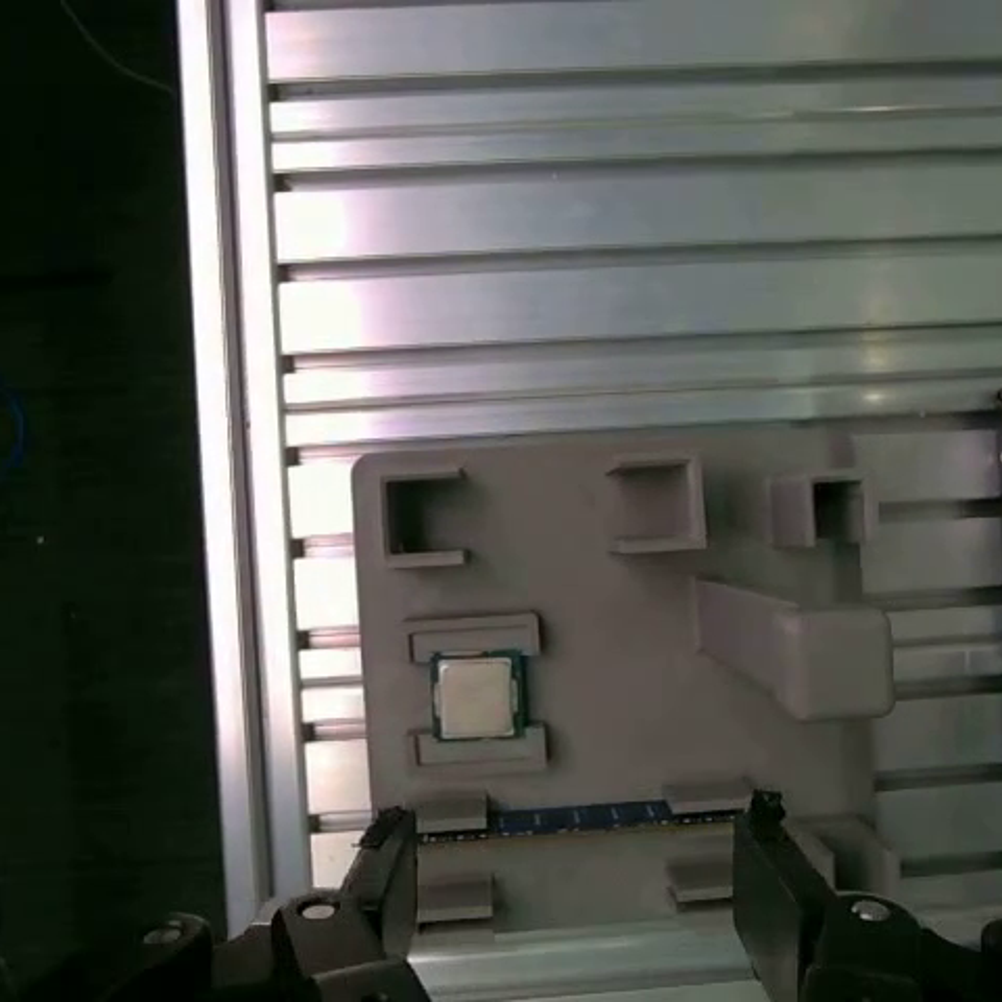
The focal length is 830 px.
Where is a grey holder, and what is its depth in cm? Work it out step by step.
Location: (823, 662)
Endpoints: (782, 706), (799, 608)
Span in the image = sqrt((799 - 782)^2 + (706 - 608)^2) = 99 px
Physical span: about 2.8 cm
Distance = focal length * physical span / span in the image = 830 * 2.8 / 99 = 23.5 cm
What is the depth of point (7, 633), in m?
1.191
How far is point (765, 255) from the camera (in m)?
0.369
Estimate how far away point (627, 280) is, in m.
0.366
